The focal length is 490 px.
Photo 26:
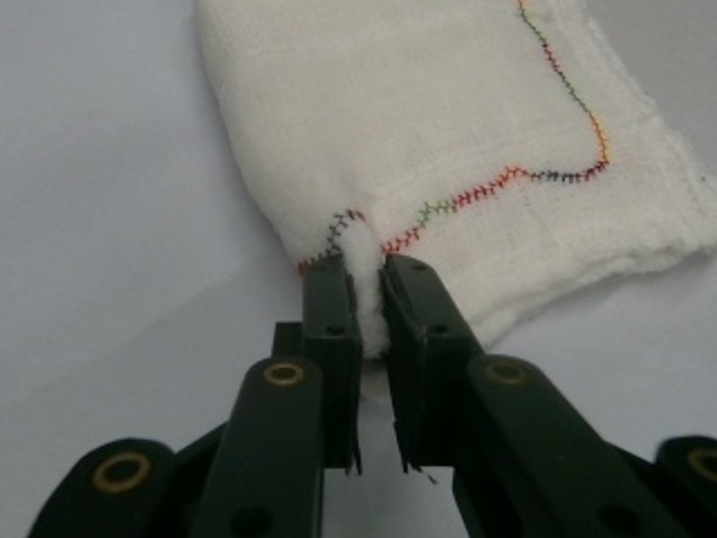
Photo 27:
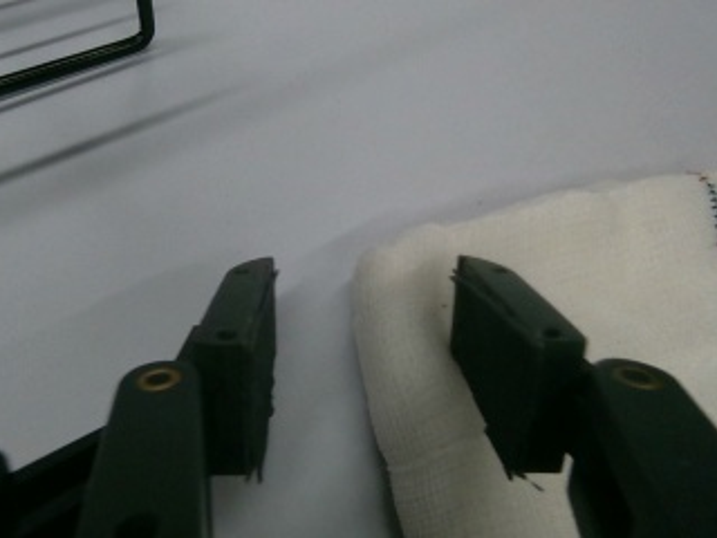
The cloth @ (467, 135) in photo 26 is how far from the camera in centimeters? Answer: Approx. 12.5 centimeters.
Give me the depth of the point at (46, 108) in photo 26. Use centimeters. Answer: Approx. 13.2 centimeters.
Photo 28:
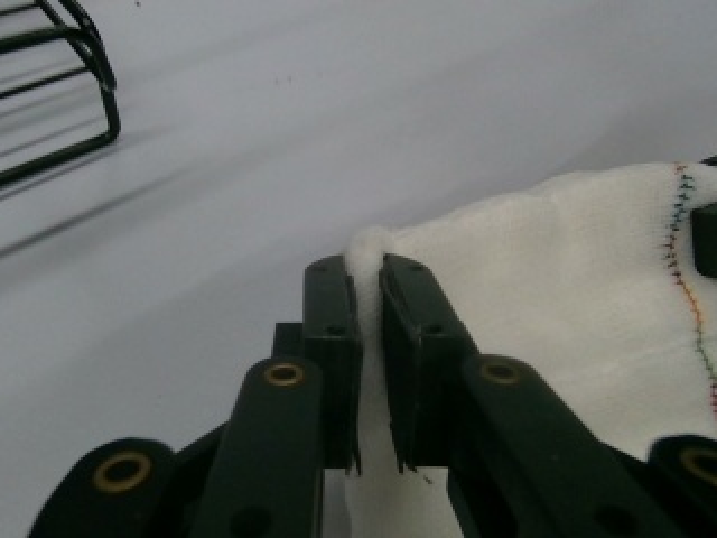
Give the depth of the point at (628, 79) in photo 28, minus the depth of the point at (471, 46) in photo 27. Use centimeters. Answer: 8.3 centimeters.
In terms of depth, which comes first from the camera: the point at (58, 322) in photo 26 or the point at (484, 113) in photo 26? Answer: The point at (58, 322) in photo 26.
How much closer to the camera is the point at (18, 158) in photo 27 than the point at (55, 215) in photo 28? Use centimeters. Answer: 3.1 centimeters.
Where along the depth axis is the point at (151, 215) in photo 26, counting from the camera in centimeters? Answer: Approx. 12.5 centimeters.
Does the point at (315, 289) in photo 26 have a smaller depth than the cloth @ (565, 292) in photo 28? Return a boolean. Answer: True
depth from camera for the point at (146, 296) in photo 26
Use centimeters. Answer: Approx. 11.5 centimeters.
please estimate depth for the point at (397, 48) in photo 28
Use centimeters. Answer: Approx. 23.4 centimeters.
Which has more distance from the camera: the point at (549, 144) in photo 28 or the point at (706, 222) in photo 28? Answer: The point at (549, 144) in photo 28.
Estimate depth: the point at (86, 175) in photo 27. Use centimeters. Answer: Approx. 12.0 centimeters.
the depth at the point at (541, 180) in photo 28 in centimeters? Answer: Approx. 20.4 centimeters.
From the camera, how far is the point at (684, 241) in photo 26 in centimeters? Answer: Approx. 13.1 centimeters.
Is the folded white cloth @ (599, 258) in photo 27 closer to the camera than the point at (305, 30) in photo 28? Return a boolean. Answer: True
